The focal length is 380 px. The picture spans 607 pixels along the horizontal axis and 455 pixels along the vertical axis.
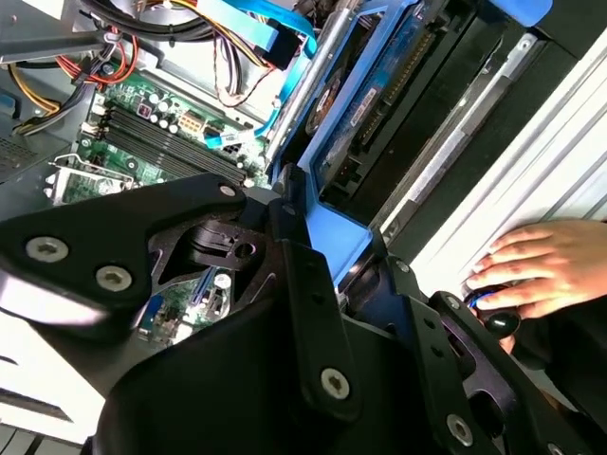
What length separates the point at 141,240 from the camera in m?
0.08

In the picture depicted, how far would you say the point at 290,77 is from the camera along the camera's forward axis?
0.841ft

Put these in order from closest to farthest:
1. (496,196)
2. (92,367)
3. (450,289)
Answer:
(92,367) → (496,196) → (450,289)

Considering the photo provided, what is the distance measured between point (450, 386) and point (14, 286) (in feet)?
0.27

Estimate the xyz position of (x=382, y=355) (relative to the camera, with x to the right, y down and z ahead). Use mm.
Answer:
(18, 30, 85)

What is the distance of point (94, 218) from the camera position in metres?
0.07

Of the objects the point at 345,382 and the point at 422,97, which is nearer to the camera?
the point at 345,382

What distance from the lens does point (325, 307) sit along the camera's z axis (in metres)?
0.08

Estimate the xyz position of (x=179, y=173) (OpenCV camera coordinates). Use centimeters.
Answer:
(-11.7, -4.9, 35.7)

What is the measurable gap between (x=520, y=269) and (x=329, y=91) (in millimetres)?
316

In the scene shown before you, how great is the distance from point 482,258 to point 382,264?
1.173ft

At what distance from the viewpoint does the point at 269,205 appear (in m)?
0.12

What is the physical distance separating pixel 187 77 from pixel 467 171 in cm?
25.0

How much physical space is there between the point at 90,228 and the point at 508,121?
188mm

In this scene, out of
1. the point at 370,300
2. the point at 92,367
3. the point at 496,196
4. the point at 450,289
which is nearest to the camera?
the point at 92,367

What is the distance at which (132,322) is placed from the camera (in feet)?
0.22

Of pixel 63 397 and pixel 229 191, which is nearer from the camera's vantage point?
pixel 63 397

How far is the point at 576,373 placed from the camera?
0.61 metres

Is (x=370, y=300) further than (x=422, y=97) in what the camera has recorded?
No

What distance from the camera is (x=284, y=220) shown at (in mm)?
109

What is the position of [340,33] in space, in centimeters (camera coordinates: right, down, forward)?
(1.9, -9.6, 18.6)

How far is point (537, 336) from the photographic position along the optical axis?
693mm

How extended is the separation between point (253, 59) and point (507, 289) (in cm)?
34.7
